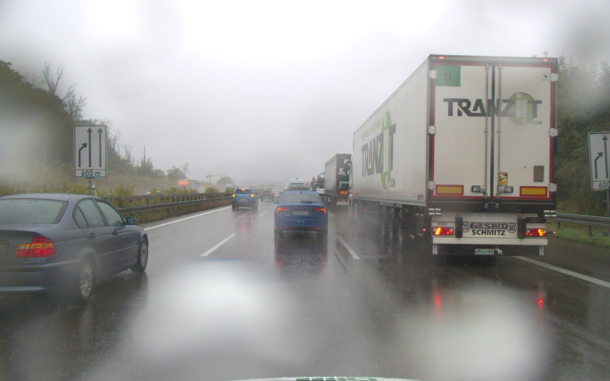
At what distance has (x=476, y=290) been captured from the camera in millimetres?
7811

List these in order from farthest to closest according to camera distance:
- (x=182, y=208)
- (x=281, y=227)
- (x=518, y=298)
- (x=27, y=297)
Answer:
(x=182, y=208) → (x=281, y=227) → (x=518, y=298) → (x=27, y=297)

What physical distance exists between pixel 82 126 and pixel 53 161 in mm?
1679

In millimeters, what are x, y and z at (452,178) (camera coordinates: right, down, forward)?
(2828, -168, 10160)

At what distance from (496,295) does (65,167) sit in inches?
692

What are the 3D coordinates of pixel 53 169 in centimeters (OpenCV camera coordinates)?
(-991, -67, 1983)

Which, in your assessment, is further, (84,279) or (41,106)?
(41,106)

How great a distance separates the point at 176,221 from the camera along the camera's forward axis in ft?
79.5

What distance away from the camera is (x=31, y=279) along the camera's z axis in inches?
220

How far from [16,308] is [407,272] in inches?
268

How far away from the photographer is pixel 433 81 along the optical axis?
10.0 m

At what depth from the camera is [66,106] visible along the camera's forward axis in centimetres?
1985

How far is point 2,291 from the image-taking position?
5547 millimetres

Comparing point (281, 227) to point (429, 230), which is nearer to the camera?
point (429, 230)

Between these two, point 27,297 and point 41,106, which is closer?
point 27,297

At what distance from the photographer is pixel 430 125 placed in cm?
1007

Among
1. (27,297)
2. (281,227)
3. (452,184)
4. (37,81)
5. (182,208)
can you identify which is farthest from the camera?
(182,208)

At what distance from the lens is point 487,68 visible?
10.0 meters

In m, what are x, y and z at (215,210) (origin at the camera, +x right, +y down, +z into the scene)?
(-6.59, 1.56, 35.72)

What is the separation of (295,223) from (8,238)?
10.5m

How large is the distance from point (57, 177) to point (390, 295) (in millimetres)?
15293

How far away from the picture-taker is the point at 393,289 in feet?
33.0

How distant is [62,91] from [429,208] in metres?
15.8
